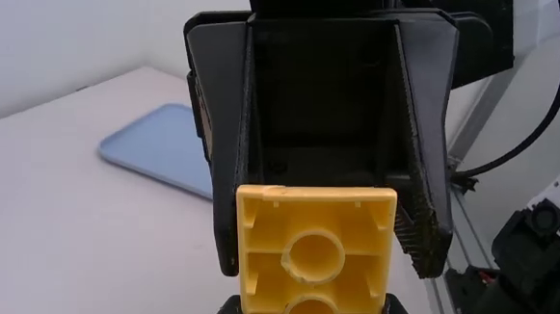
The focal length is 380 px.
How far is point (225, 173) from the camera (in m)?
0.091
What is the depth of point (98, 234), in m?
0.427
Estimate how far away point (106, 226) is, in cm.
44.1
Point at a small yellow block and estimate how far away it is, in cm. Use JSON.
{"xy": [315, 245], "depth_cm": 8.3}
